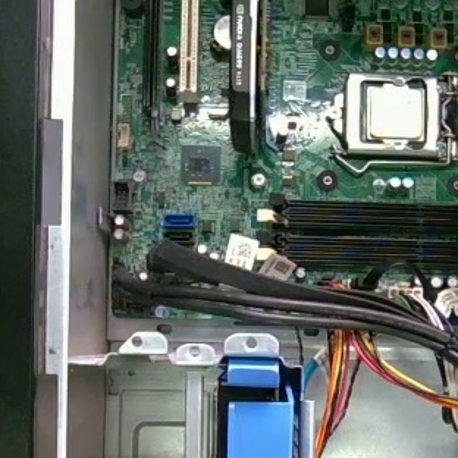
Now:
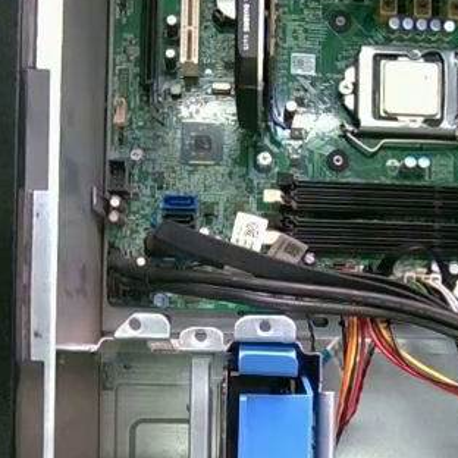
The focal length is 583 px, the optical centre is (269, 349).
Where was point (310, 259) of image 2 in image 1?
[301, 273]
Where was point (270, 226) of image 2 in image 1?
[263, 244]
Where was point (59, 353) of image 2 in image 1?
[70, 366]
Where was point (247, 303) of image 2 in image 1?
[239, 317]
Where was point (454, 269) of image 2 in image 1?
[435, 282]
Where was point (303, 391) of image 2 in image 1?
[286, 399]
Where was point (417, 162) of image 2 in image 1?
[402, 182]
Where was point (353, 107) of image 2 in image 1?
[341, 131]
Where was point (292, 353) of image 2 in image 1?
[275, 366]
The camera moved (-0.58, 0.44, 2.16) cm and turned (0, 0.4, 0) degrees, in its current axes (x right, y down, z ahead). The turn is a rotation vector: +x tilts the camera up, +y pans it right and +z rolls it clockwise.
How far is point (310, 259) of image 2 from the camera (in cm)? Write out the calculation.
Same point in image 1: (301, 273)
Lens distortion: small
With the camera's turn undone = (301, 273) rotated by (0, -0.4, 0) degrees = (297, 273)
Parallax in y = 273 - 259 = 14 px
Pixels from centre = 273 - 349 = -76 px
Depth = (focal length * move down - pixels from centre * move ahead) / parallax = (583 * 0.44 - (-76) * 2.16) / 14 = (256.52 - (-164.16)) / 14 = 420.68 / 14 = 30.0 cm
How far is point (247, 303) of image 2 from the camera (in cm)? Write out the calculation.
Same point in image 1: (239, 317)
Lens distortion: small
With the camera's turn undone = (239, 317) rotated by (0, -0.4, 0) degrees = (235, 317)
Parallax in y = 317 - 303 = 14 px
Pixels from centre = 317 - 349 = -32 px
Depth = (focal length * move down - pixels from centre * move ahead) / parallax = (583 * 0.44 - (-32) * 2.16) / 14 = (256.52 - (-69.12)) / 14 = 325.64 / 14 = 23.3 cm
